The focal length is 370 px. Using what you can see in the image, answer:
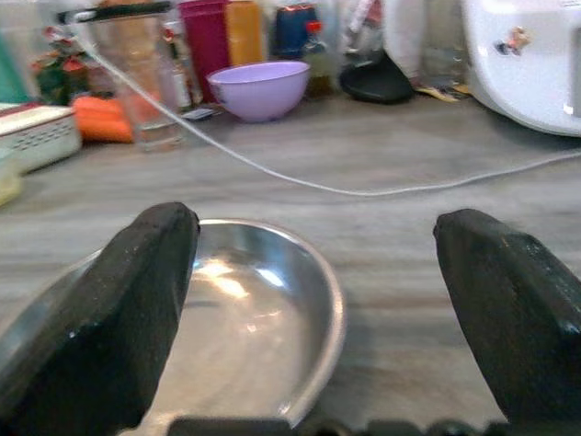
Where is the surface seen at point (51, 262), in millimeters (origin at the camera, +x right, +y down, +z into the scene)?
(-154, 29, 242)

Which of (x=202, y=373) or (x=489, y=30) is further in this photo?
(x=489, y=30)

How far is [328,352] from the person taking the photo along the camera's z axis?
137mm

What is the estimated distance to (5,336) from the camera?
6.52 inches

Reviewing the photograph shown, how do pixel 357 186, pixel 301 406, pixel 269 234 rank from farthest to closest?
pixel 357 186
pixel 269 234
pixel 301 406

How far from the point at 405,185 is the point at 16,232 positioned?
0.982 ft

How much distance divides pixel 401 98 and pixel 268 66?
0.665 ft

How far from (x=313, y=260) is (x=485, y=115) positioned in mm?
320

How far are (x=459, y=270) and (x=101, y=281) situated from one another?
0.251 feet

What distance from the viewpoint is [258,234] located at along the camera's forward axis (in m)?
0.207

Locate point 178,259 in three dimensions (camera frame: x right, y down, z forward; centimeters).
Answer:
(-2.5, 0.9, 8.5)

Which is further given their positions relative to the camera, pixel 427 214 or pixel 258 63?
pixel 258 63

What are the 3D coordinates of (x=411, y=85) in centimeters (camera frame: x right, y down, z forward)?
(16.5, -18.1, 50.4)

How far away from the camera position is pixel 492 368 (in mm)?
76

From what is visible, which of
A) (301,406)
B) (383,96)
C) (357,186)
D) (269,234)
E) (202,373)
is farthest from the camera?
(383,96)

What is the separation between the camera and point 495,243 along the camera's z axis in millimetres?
74

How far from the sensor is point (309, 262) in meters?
0.188

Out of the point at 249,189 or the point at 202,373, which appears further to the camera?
the point at 249,189

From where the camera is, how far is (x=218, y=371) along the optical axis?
0.157 metres

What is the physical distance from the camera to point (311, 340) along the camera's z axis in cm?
16.4

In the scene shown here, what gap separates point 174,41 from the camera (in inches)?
22.32

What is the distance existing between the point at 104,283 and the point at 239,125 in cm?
42.9

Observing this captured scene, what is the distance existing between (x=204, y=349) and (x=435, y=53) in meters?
0.532
